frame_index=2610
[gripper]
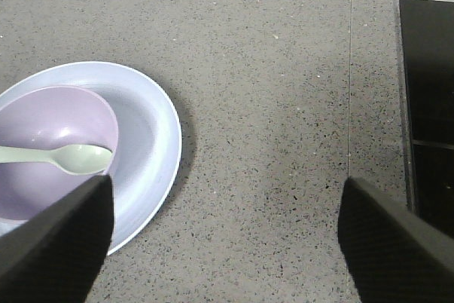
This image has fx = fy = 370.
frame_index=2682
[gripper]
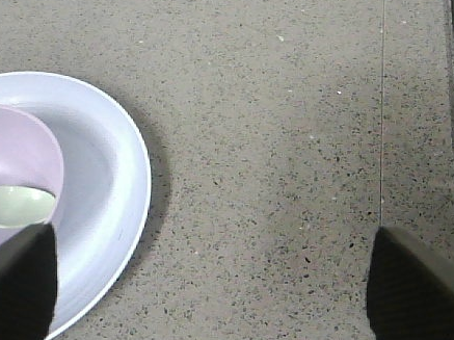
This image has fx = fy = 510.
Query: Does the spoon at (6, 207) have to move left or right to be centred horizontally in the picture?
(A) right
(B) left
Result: A
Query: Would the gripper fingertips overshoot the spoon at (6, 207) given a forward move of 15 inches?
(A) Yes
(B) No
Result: A
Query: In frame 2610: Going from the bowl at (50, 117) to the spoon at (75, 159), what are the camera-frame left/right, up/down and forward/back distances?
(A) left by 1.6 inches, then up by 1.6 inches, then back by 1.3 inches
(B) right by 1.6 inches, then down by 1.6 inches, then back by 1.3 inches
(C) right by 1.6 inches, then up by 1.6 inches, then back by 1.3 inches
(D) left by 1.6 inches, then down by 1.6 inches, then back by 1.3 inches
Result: B
